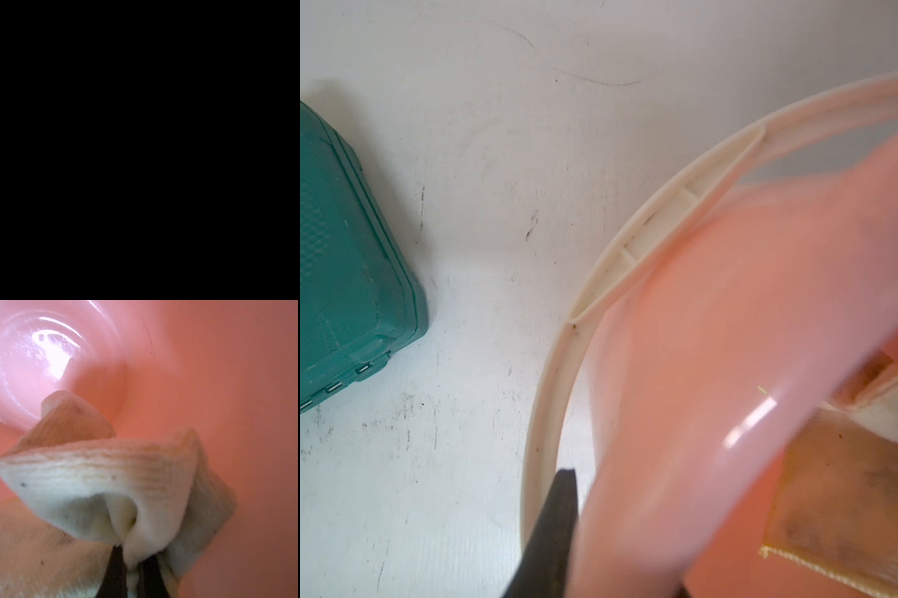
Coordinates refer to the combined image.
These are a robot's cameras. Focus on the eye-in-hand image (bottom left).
Seen from the camera, pixel (136,559) lies at a depth of 68 millimeters.
The segment joining pixel (19,389) and pixel (4,427) has a length of 40 millimeters.
Of pixel (17,424) and pixel (1,566), nearest the camera position is pixel (1,566).
The image puts pixel (112,551) at a depth of 70 millimeters.
In this image, the depth of pixel (19,389) is roughly 154 millimeters.
Ranking pixel (145,576) and pixel (4,427) by depth, the farther comes out as pixel (4,427).
Going straight from pixel (1,566) to pixel (136,559) covers 76 millimeters.
